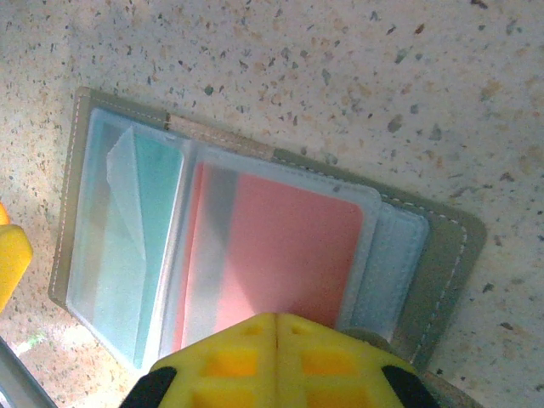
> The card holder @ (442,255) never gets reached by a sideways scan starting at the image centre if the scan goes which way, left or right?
left
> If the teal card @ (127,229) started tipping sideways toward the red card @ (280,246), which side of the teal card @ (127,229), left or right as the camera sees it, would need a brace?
right
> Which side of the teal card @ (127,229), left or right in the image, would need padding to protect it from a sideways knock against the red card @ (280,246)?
right
